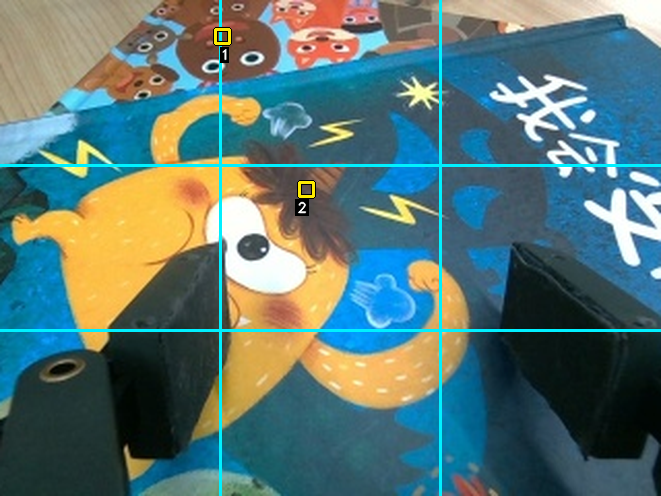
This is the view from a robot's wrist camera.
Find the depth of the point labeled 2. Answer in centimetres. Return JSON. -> {"value_cm": 13.0}
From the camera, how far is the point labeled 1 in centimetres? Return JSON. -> {"value_cm": 19.0}
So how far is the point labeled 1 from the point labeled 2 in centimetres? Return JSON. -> {"value_cm": 10.3}
